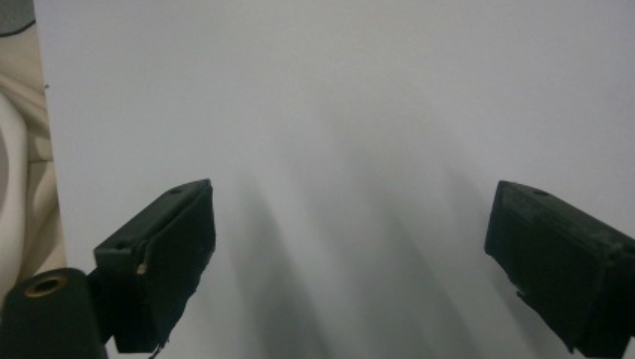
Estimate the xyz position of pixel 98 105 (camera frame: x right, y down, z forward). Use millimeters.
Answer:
(-111, -37, 164)

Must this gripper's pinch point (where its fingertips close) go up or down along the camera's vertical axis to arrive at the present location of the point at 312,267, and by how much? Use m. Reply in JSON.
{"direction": "down", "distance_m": 0.027}

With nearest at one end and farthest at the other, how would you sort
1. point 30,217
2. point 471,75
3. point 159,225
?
point 159,225 → point 471,75 → point 30,217

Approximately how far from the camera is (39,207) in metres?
0.19

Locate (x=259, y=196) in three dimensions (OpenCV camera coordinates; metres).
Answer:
(-0.024, 0.007, 0.137)

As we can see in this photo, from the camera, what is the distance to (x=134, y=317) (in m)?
0.06

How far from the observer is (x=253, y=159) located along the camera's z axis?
0.15 m

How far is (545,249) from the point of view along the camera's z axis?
0.07 metres

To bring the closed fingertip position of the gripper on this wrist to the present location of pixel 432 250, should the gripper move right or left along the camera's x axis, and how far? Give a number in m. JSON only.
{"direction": "right", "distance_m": 0.035}

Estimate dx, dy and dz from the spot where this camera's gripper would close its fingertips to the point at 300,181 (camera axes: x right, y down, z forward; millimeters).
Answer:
(-16, -5, 27)

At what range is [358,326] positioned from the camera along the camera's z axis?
114mm

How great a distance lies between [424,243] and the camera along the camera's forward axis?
12.6 centimetres

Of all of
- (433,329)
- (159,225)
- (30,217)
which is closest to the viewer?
(159,225)

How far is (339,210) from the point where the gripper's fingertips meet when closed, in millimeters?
22

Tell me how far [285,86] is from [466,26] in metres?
0.11

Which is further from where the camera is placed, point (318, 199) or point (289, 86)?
point (289, 86)

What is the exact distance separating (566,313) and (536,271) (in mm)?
10

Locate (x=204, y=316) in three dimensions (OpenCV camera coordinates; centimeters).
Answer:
(-4.1, 4.9, 11.7)

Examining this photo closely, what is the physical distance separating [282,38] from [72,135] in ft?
0.38

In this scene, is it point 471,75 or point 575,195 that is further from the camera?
point 471,75

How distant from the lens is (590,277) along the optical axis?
62mm

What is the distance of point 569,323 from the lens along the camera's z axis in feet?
0.22

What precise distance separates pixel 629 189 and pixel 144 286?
17.8cm

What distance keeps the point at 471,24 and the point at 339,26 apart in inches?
2.90

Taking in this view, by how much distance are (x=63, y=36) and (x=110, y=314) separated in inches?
7.81

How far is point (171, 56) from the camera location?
17.7 cm

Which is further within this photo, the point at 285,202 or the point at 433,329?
the point at 285,202
